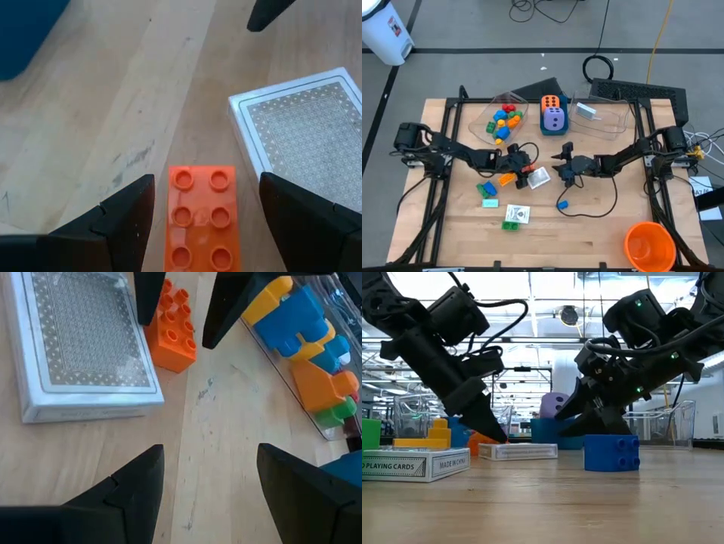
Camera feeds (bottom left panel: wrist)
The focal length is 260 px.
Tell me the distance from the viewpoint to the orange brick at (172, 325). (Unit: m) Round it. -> The z-distance from the camera to the orange brick at (172, 325) is 0.17 m.
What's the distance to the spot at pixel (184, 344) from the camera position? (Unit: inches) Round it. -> In this image, the depth of the spot at pixel (184, 344) is roughly 7 in.
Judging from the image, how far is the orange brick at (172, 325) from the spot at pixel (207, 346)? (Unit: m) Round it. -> Straight-line distance, the orange brick at (172, 325) to the spot at pixel (207, 346): 0.03 m.
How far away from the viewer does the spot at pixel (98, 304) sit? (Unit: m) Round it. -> The range from the camera to the spot at pixel (98, 304) is 0.14 m.
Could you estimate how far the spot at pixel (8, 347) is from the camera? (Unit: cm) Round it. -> The camera is separated from the spot at pixel (8, 347) by 12 cm.
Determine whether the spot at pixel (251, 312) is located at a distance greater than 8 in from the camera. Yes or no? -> Yes
